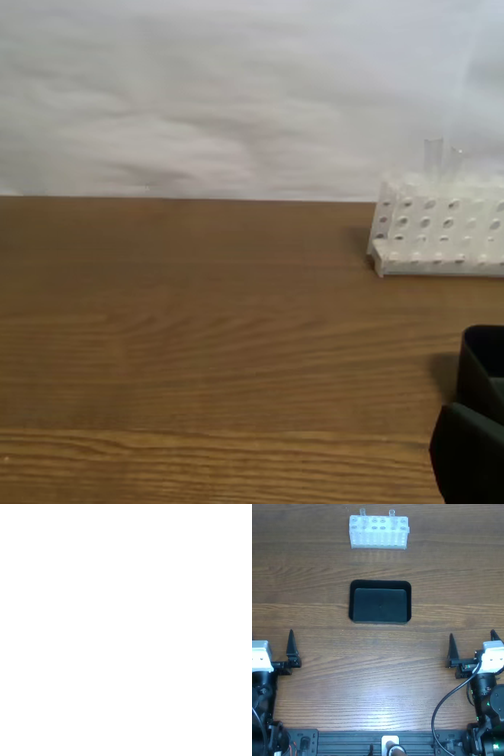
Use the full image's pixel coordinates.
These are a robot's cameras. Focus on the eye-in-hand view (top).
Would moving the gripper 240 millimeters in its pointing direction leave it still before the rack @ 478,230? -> yes
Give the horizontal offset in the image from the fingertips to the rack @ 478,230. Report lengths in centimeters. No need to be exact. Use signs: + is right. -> 24
